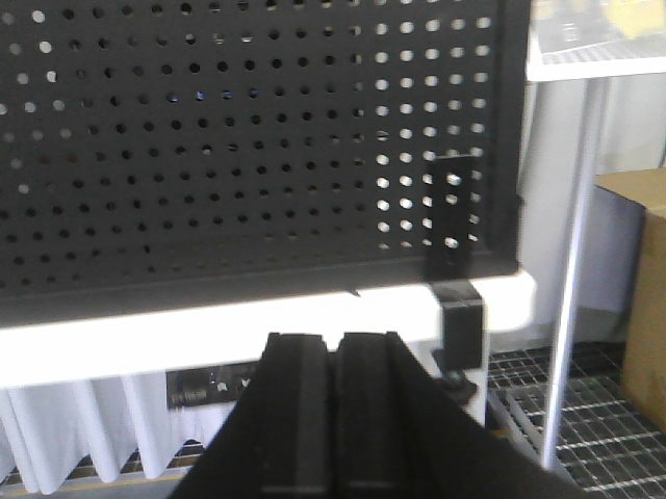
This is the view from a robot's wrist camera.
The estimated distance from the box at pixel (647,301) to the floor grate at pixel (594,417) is two hundred seventy-one millimetres.
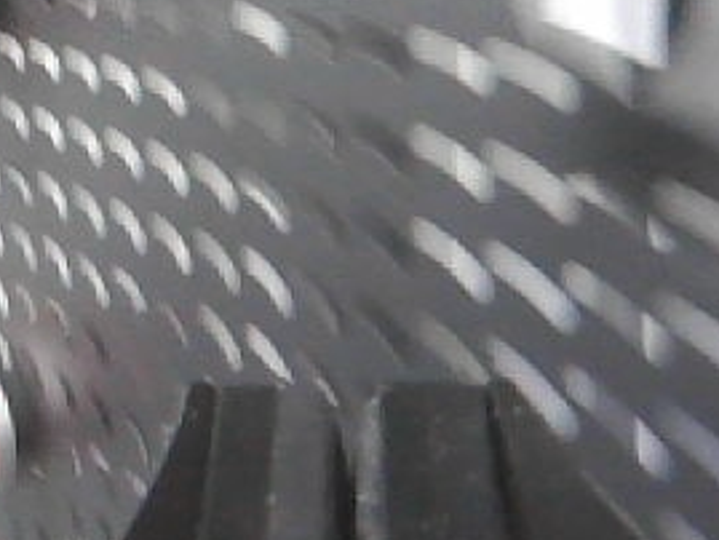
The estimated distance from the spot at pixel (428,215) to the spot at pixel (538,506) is one hundred thirty-four millimetres.
